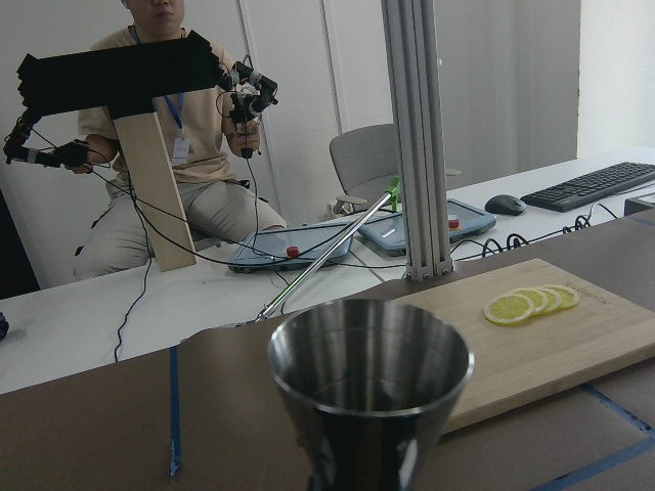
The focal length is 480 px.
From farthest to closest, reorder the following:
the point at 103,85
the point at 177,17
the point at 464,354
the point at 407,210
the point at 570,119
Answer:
the point at 570,119
the point at 177,17
the point at 103,85
the point at 407,210
the point at 464,354

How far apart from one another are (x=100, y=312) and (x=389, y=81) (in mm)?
819

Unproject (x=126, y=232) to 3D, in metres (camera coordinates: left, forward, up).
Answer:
(0.605, 1.429, 0.047)

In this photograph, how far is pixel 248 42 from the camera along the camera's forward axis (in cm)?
239.1

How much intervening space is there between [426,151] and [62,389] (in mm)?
576

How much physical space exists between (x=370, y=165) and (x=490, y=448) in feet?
6.46

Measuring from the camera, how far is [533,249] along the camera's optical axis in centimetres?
78.6

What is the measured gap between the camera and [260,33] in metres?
2.40

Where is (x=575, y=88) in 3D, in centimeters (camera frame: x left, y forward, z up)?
(-118.3, 226.8, 76.4)

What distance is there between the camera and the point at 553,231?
3.627 ft

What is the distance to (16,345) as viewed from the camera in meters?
0.97

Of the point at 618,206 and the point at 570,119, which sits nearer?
the point at 618,206

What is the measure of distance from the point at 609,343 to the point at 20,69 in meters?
1.20

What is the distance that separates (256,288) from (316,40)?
1864 mm

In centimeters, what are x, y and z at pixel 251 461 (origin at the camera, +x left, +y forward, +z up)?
(7.2, 44.7, -20.1)

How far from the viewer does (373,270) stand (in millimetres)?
1049

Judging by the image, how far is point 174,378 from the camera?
593 millimetres

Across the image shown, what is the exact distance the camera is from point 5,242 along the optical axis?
2175mm

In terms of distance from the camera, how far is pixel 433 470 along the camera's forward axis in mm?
406

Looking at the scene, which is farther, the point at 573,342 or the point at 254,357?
the point at 254,357

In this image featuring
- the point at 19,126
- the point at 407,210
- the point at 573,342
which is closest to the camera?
the point at 573,342

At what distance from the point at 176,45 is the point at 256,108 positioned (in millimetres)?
242

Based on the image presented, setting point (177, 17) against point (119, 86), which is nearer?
point (119, 86)
